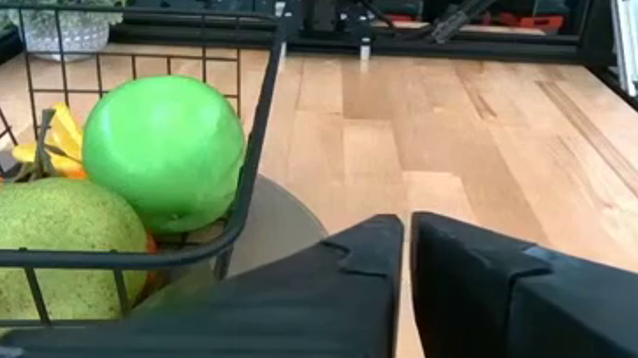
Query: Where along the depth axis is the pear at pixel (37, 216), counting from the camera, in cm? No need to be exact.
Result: 24
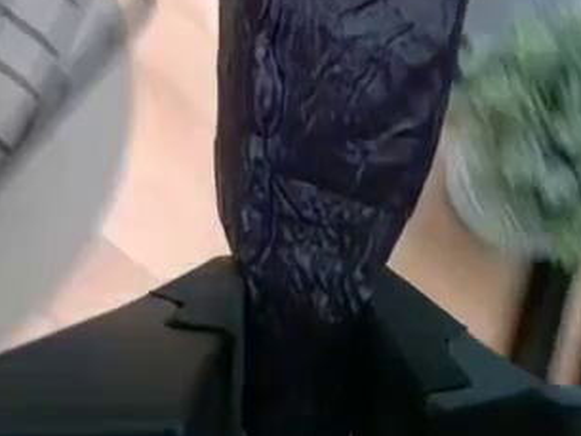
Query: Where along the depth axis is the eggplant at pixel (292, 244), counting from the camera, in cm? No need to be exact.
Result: 8
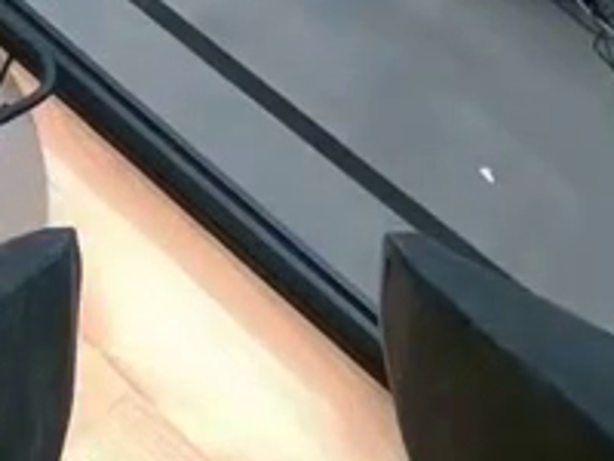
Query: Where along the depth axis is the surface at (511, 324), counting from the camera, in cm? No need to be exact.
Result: 9
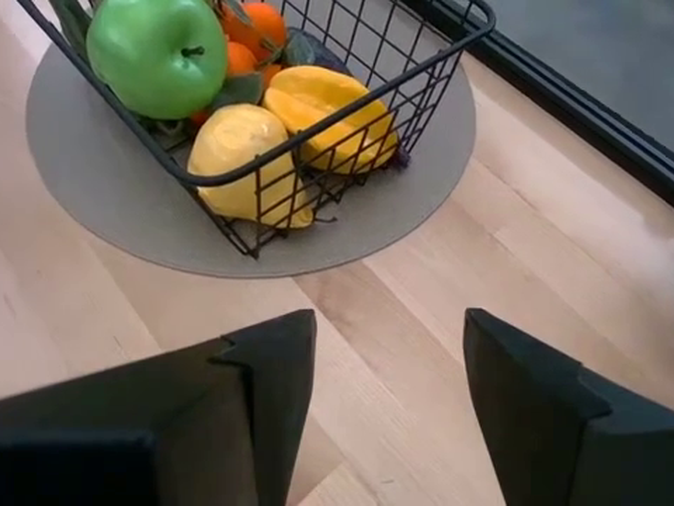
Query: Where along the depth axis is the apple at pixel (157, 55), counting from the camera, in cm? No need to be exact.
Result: 27
